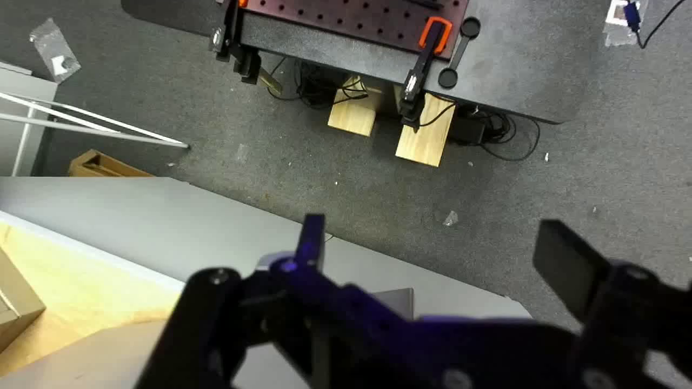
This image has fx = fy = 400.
estimated 3D distance, the surface at x=121, y=341 to the black table at x=503, y=76 (cm) = 47.5
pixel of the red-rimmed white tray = red-rimmed white tray not visible
